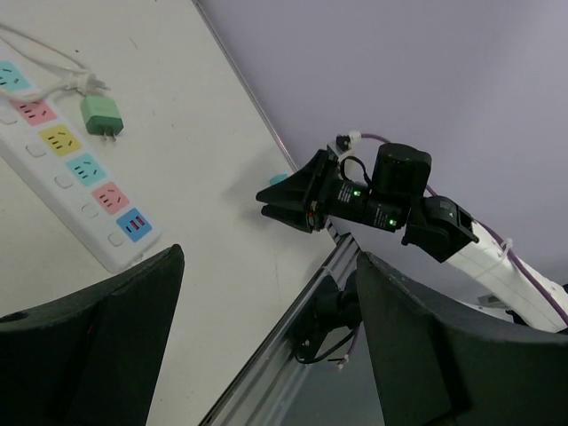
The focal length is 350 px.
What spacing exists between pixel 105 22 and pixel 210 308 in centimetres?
48.2

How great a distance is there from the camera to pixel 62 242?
1.250ft

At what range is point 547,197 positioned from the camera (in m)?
0.67

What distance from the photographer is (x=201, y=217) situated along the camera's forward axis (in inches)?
21.44

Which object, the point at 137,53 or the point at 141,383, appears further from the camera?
the point at 137,53

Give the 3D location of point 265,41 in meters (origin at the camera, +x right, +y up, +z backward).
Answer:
(-0.040, 0.409, -0.811)

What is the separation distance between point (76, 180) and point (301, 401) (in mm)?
457

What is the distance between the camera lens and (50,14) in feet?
1.57

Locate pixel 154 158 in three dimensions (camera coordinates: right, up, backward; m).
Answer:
(-0.192, 0.086, -0.522)

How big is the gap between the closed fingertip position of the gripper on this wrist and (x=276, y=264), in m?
0.49

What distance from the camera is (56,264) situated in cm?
36.7

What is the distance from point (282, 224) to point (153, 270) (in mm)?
586

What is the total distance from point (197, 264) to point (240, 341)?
130 millimetres

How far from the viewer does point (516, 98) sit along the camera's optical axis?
0.63 m

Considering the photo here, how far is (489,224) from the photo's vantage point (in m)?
0.74

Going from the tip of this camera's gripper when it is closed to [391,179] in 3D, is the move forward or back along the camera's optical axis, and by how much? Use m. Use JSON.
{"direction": "forward", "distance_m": 0.302}

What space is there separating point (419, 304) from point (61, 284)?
0.39 m

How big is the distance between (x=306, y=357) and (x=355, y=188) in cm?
30.2

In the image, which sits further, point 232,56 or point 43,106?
point 232,56

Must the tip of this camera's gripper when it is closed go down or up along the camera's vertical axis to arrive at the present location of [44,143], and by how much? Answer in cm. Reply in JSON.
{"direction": "up", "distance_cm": 9.7}

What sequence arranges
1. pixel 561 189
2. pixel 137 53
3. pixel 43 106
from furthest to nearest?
pixel 561 189, pixel 137 53, pixel 43 106

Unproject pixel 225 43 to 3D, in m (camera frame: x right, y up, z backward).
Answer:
(-0.142, 0.427, -0.861)

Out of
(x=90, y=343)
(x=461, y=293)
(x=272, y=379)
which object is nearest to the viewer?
(x=90, y=343)

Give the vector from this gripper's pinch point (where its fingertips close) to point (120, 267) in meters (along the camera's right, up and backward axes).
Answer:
(-0.179, -0.042, -0.245)

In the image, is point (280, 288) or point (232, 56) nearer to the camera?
point (280, 288)

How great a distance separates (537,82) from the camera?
608 mm

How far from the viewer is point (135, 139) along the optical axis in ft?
1.67
